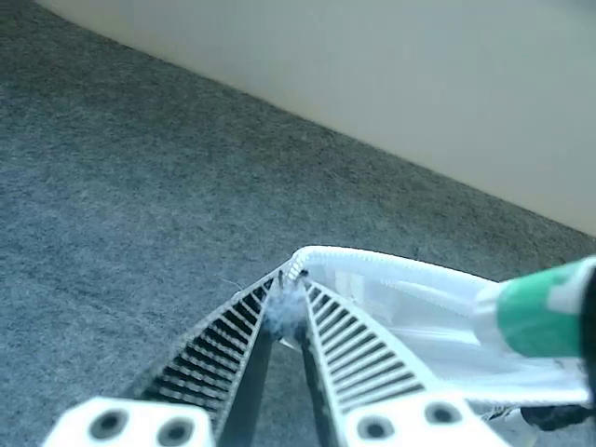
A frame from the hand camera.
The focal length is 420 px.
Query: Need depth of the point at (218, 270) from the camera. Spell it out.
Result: three hundred twenty-six millimetres
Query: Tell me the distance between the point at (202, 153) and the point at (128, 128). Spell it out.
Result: seventy-one millimetres
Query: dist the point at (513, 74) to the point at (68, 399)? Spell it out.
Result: four hundred thirty-nine millimetres
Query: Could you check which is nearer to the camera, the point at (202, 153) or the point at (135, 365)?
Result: the point at (135, 365)
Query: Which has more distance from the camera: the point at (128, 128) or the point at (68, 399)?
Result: the point at (128, 128)
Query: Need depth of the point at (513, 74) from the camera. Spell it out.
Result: three hundred ninety-three millimetres
